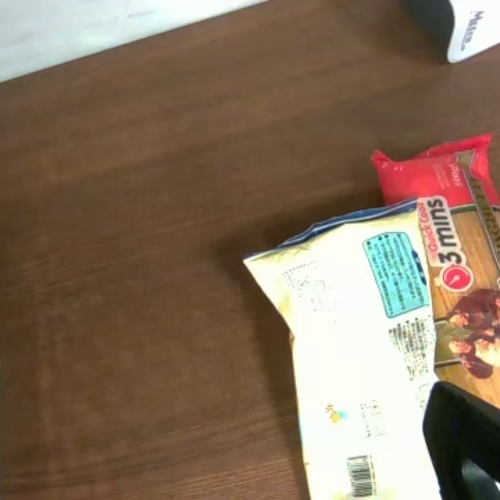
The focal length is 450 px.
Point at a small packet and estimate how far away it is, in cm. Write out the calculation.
Pixel: (340, 277)
Endpoints: (294, 373), (435, 347)
Apparent size = √((435 − 294)² + (373 − 347)²) = 143 px
Real size ≈ 9.6 cm
Depth = focal length × real size ÷ apparent size = 450 × 9.6 ÷ 143 = 30.2 cm
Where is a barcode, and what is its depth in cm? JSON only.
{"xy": [360, 464], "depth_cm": 30.5}
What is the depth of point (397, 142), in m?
0.401
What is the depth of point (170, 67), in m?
0.469
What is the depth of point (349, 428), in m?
0.310
